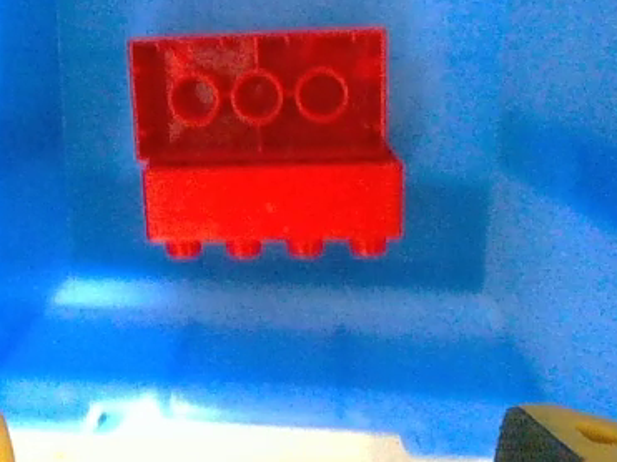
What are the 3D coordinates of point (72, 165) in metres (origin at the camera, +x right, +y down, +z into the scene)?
(-0.070, -0.019, 0.188)

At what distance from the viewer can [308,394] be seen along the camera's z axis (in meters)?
0.152

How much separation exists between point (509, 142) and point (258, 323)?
0.273 feet

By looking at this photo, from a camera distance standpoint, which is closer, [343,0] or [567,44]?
[567,44]

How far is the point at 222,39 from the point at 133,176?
0.054m

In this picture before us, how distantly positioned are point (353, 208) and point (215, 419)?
2.35 inches

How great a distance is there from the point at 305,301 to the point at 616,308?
0.091 meters

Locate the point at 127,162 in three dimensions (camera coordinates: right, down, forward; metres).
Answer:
(-0.054, -0.020, 0.188)

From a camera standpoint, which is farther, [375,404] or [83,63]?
[83,63]

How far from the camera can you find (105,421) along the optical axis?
153 mm

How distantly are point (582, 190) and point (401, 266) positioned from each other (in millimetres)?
66

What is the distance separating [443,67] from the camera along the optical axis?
18.1 cm

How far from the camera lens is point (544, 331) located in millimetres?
157

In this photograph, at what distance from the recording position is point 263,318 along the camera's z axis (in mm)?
184

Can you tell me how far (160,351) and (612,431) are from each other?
10.7 centimetres

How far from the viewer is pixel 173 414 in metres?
0.153

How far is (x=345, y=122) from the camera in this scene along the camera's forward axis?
165 mm

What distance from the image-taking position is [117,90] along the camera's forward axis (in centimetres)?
18.3

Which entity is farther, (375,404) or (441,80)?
(441,80)

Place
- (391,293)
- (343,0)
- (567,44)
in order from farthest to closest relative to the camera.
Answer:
(391,293)
(343,0)
(567,44)

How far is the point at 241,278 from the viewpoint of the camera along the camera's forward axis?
0.647 ft

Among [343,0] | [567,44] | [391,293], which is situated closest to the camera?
[567,44]

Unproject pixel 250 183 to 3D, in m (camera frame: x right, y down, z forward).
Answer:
(-0.014, -0.012, 0.158)
